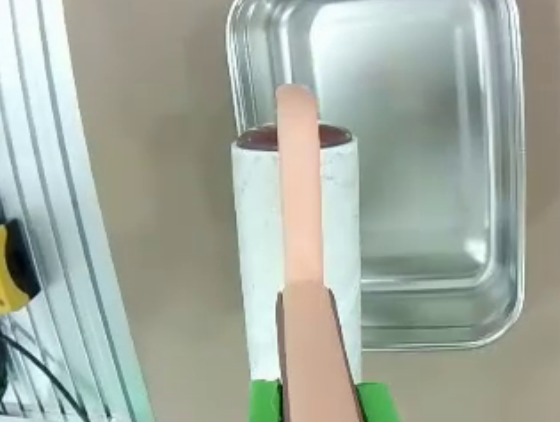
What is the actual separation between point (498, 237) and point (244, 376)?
183mm

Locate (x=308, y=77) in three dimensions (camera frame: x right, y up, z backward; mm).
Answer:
(14, 70, -335)

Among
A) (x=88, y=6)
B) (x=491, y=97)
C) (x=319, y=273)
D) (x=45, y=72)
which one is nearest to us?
(x=319, y=273)

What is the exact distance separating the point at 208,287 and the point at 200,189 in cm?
6.2

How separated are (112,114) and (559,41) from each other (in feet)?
0.823

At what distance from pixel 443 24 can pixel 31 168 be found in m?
0.411

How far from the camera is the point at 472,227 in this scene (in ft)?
1.109

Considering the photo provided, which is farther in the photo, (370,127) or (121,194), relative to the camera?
(121,194)

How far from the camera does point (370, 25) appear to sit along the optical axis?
0.319 metres

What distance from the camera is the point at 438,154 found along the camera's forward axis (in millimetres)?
332

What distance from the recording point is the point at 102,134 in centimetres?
37.8

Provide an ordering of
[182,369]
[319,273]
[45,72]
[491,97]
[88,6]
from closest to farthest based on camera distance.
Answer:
1. [319,273]
2. [491,97]
3. [88,6]
4. [182,369]
5. [45,72]

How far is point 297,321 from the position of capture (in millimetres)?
156

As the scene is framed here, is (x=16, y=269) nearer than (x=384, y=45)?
No

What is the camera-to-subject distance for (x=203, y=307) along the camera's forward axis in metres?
0.396

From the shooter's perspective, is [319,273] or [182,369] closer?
[319,273]

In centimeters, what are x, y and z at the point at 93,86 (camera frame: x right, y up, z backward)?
(-11.1, 7.5, -37.1)

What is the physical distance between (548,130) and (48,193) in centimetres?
44.3

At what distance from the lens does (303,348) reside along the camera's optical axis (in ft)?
0.475

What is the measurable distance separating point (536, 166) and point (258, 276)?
0.610ft

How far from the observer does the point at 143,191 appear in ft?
1.256

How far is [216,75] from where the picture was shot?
1.148 ft

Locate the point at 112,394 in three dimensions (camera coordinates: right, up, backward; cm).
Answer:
(-17.5, -18.5, -63.3)
